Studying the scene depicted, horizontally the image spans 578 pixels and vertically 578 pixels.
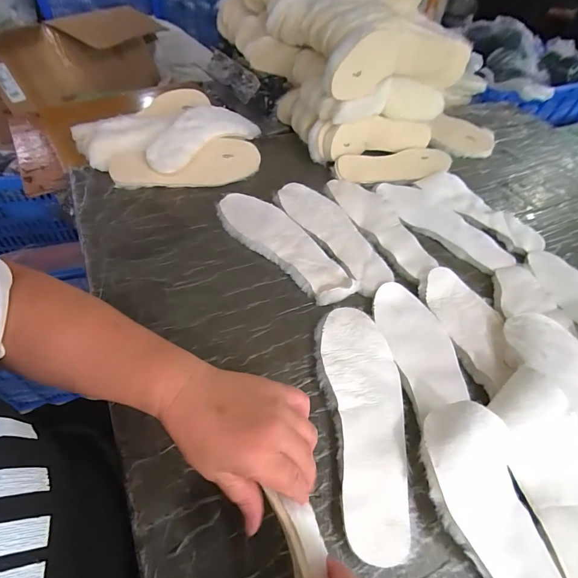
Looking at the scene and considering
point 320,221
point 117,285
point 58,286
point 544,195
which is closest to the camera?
point 58,286

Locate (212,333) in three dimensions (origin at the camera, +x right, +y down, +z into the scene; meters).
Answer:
(-0.104, 0.059, 0.450)

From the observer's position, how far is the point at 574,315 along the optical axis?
0.508m

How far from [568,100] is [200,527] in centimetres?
159.0

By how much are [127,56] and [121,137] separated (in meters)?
0.649

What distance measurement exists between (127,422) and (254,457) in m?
0.191

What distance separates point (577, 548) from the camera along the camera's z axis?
33.0cm

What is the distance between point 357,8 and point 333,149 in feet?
0.781

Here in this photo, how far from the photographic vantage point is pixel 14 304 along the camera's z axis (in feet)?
0.900

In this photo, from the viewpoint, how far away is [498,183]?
74.6cm

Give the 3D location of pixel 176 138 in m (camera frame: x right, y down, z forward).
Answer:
(-0.212, -0.283, 0.617)

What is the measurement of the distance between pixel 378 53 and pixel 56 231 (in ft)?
3.431

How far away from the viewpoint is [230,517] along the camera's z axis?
32.5 centimetres

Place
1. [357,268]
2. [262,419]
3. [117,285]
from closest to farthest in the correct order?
[262,419]
[117,285]
[357,268]

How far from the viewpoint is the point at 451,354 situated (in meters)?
0.450

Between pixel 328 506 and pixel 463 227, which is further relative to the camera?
pixel 463 227

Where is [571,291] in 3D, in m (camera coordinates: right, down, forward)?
(0.443, 0.002, 0.540)

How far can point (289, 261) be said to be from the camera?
20.47 inches

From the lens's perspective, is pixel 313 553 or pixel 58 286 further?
pixel 58 286

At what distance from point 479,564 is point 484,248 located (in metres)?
0.453

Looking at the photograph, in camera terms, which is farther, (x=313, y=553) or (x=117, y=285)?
(x=117, y=285)

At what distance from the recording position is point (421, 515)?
34.7cm

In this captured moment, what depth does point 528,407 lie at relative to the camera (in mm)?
370
